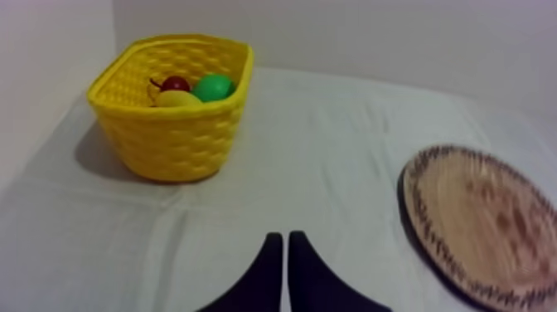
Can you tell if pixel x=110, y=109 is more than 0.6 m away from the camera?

No.

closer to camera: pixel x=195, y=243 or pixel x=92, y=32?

Pixel x=195, y=243.

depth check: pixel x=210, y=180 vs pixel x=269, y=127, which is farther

Pixel x=269, y=127.

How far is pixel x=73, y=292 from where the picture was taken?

0.255 m.

